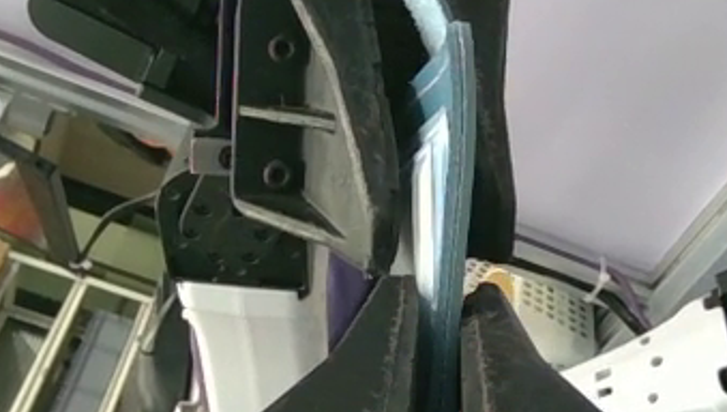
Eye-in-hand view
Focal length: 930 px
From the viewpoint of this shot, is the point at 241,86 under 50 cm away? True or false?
True.

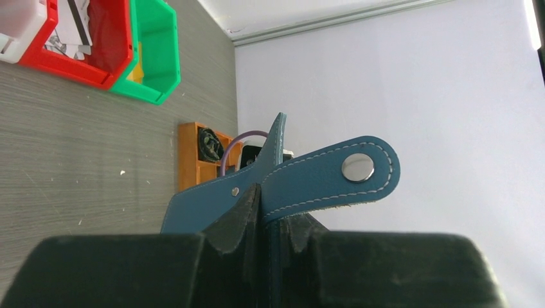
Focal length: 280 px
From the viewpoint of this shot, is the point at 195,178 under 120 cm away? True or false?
True.

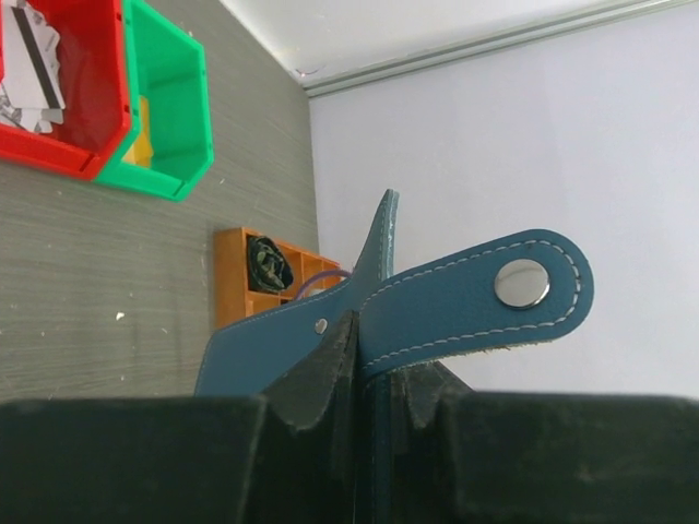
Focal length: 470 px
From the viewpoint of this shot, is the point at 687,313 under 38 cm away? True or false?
False.

